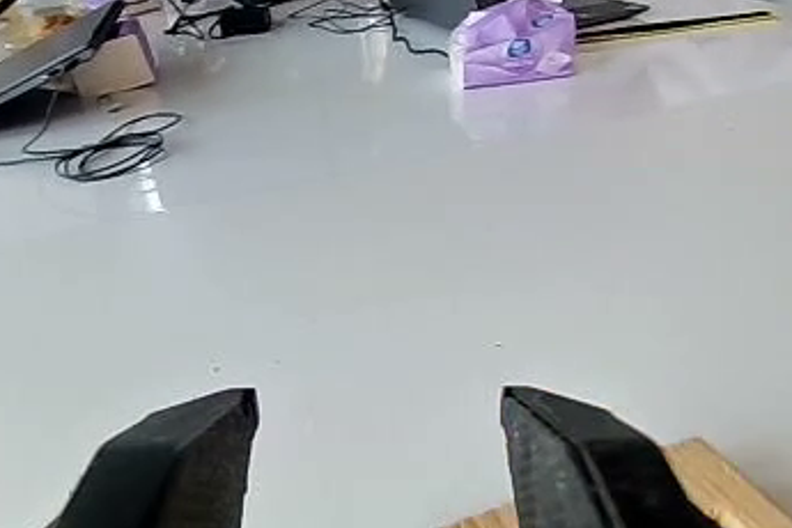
**Find the distance between the purple tissue pack at (515, 40) and the camera. Report lengths in millimetres.**
approx. 703 mm

**The purple tissue pack at (515, 40) length, in millimetres?**
approx. 125 mm

**Looking at the picture, what's the actual width of the purple tissue pack at (515, 40), in millimetres?**
approx. 81 mm

